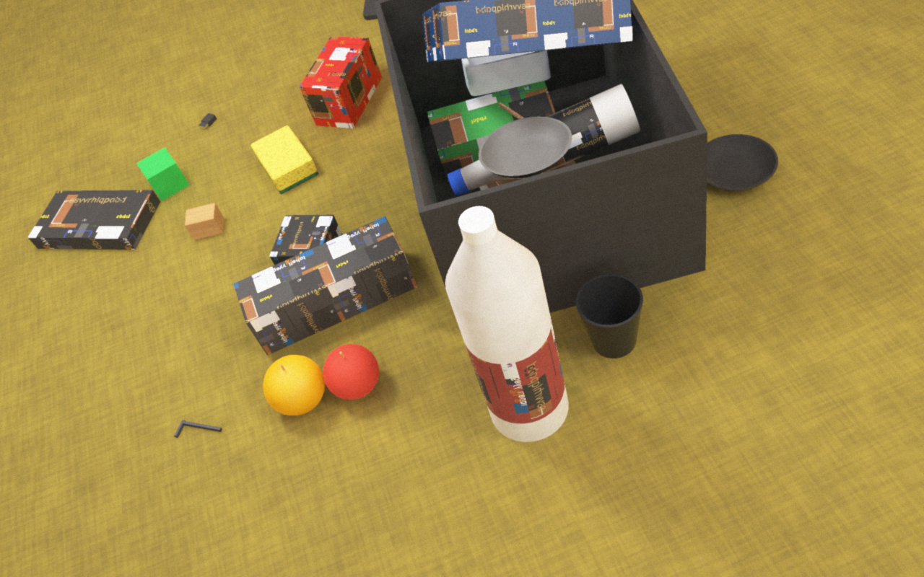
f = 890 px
What's nearer the camera in this picture, the block at [204, 221] or the hex key at [195, 425]?

the hex key

What's nearer the camera in this picture, the bowl at [525, 147] or the sponge at [284, 159]?

the bowl

What's nearer the camera in this picture, pixel [738, 205] or pixel [465, 278]?

pixel [465, 278]

What's nearer the camera in this picture, pixel [428, 342] or pixel [76, 196]?

pixel [428, 342]

What's nearer the camera in this picture, pixel [783, 340] or pixel [754, 175]?

pixel [783, 340]

